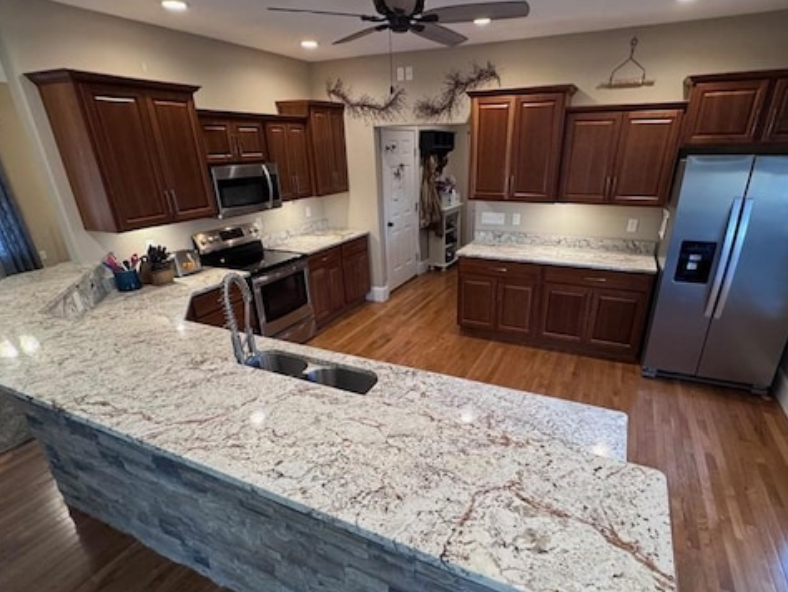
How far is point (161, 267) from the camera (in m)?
2.98
